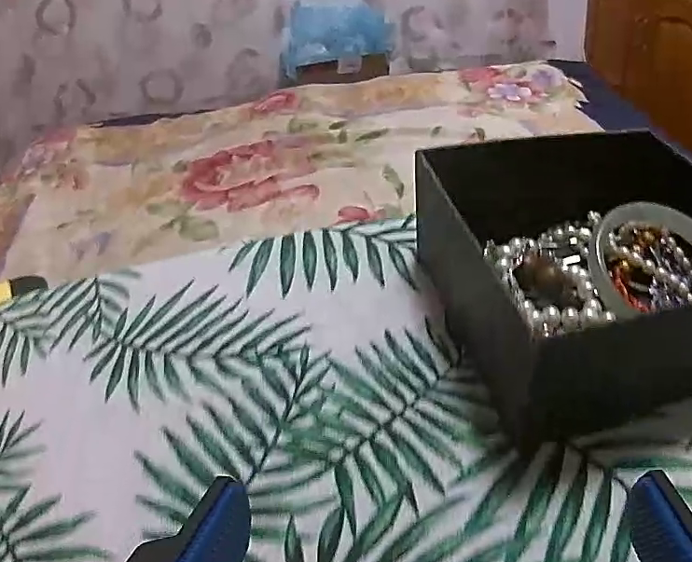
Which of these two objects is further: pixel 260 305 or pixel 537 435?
pixel 260 305

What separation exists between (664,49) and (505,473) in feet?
6.25

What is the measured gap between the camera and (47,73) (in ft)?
5.83

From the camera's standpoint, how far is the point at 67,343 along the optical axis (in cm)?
26.4

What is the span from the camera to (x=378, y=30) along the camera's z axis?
1.87m

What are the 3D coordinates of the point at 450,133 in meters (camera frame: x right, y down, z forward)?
(0.202, -0.295, 1.105)

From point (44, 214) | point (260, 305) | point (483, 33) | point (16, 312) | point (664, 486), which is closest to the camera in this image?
point (664, 486)

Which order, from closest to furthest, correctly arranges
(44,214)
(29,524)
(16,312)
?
(29,524)
(16,312)
(44,214)

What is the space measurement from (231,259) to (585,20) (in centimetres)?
222.5

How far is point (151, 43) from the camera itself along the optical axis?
71.17 inches

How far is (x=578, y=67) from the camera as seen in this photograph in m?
1.37

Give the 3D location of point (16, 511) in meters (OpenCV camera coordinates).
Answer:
(-0.136, 0.086, 0.188)

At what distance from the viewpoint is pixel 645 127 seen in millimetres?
1116

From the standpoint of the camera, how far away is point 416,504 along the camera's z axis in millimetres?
179

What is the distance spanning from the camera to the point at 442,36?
6.407 feet

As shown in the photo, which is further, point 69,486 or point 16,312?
point 16,312

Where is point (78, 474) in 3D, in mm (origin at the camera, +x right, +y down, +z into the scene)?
(-109, 73, 201)

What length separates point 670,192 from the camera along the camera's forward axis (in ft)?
0.82

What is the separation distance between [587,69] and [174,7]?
4.409 ft

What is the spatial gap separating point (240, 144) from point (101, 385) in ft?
3.23

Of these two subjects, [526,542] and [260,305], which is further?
[260,305]

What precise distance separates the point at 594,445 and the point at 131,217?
942 mm

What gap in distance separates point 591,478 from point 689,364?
0.184ft
